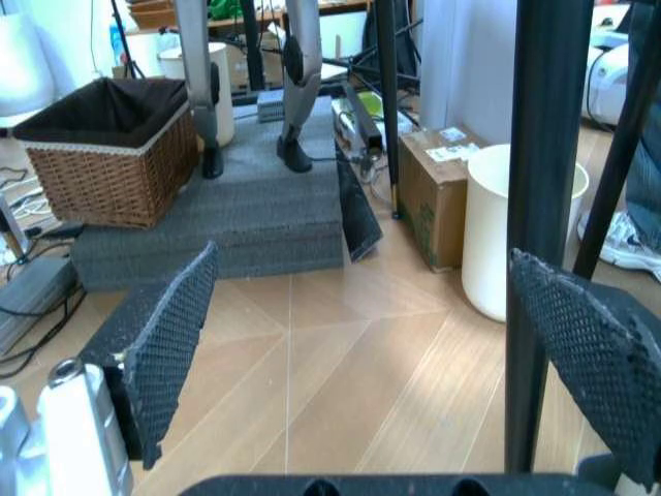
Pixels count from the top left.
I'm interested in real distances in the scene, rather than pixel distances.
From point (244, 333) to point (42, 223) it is 106 centimeters.
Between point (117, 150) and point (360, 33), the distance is 172 centimeters.
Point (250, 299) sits 92 centimeters from the camera.
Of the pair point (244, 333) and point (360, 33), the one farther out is point (360, 33).
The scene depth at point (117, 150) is 88 centimeters.
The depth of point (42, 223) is 132 centimeters.
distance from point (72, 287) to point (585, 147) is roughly 194 centimeters
